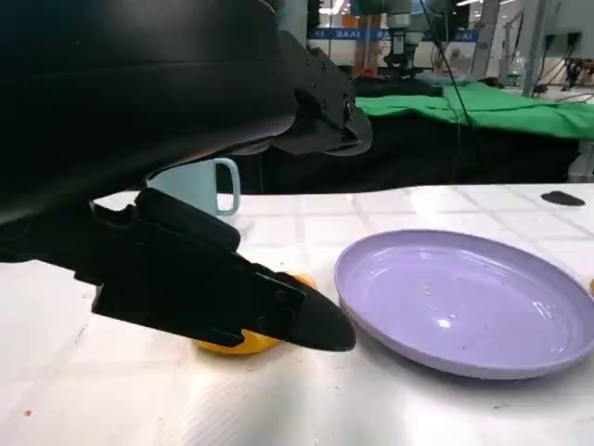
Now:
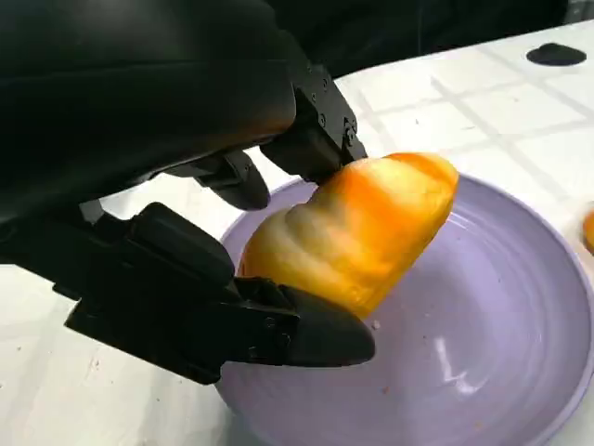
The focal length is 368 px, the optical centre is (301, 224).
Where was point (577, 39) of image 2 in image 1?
[578, 192]
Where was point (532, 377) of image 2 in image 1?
[566, 351]
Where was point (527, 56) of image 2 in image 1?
[541, 196]
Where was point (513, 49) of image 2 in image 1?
[530, 191]
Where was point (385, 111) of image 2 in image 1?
[438, 211]
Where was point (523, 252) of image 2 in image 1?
[552, 291]
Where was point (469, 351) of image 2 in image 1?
[520, 340]
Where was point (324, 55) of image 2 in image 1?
[380, 174]
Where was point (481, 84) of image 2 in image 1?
[508, 207]
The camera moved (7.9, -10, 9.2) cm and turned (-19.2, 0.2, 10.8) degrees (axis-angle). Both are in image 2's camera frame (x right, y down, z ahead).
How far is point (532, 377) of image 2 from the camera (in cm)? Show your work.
In image 1: (566, 351)
Lens distortion: small
Without the rotation = (566, 351) rotated by (19.2, -0.2, -10.8) degrees = (562, 175)
Disparity in y = 175 - 377 = -202 px
Pixels from centre = 175 - 224 = -49 px
Depth = (focal length * move down - pixels from centre * move ahead) / disparity = (368 * (-10) - (-49) * 9.2) / (-202) = (-3680 - (-450.8)) / (-202) = -3229.2 / (-202) = 16.0 cm
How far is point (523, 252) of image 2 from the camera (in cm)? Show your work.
In image 1: (552, 291)
Lens distortion: small
Without the rotation = (552, 291) rotated by (19.2, -0.2, -10.8) degrees = (551, 118)
Disparity in y = 118 - 252 = -134 px
Pixels from centre = 118 - 224 = -106 px
Depth = (focal length * move down - pixels from centre * move ahead) / disparity = (368 * (-10) - (-106) * 9.2) / (-134) = (-3680 - (-975.2)) / (-134) = -2704.8 / (-134) = 20.2 cm
